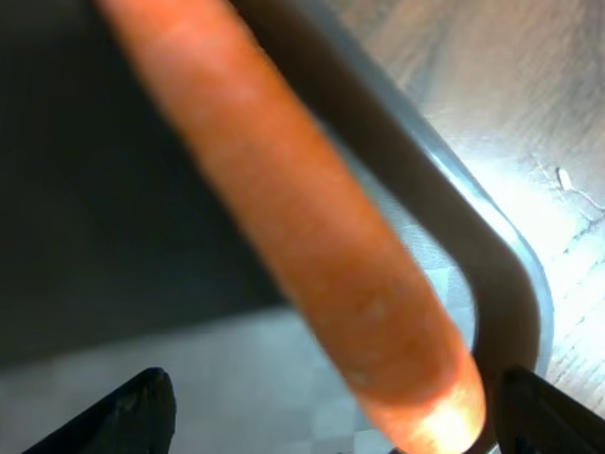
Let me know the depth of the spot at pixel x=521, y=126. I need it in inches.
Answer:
4.6 inches
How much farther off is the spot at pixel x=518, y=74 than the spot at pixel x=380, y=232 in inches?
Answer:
0.9 inches
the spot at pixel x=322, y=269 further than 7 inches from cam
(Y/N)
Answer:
N
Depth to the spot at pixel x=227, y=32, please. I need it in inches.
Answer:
3.2 inches
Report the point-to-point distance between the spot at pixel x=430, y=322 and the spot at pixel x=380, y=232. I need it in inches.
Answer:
0.8 inches
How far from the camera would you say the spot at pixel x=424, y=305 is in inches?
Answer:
3.6 inches
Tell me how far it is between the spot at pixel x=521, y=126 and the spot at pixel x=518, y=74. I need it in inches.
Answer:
0.5 inches
